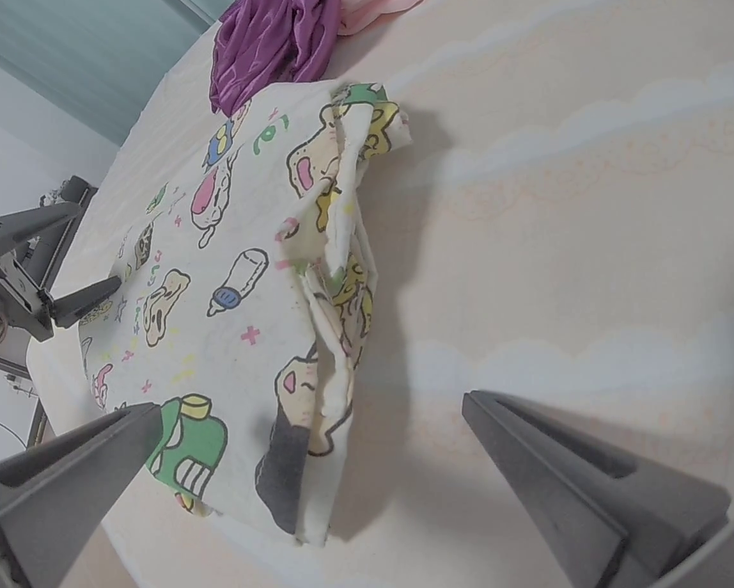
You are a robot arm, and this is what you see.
The spot at x=120, y=524 sits 0.172 meters from the camera.
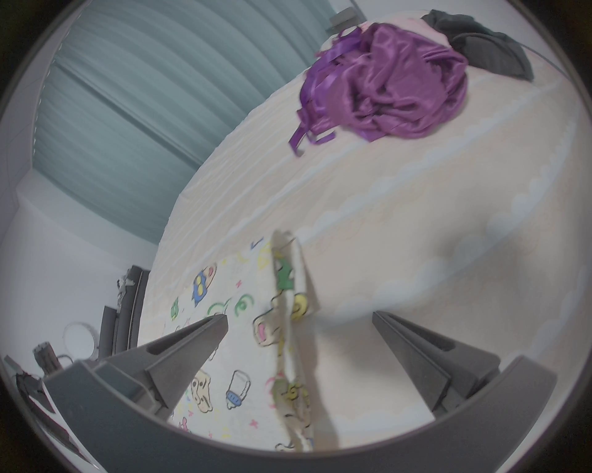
The spot at x=271, y=288 sits 0.116 meters from the camera.
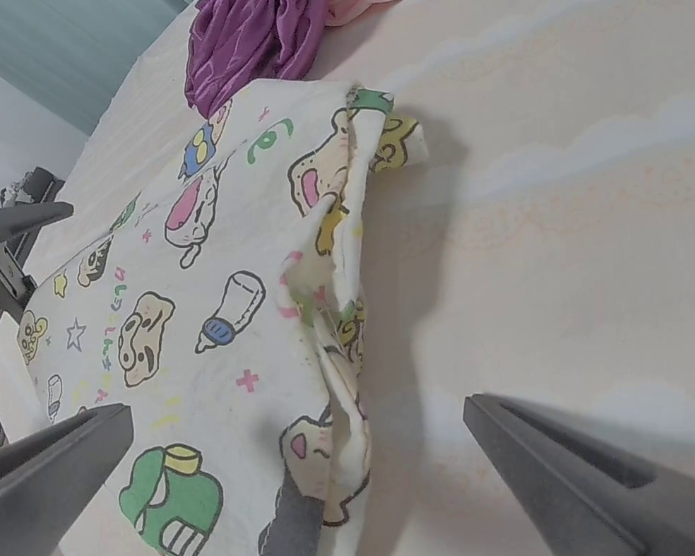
The spot at x=566, y=149 sits 0.112 meters from the camera.
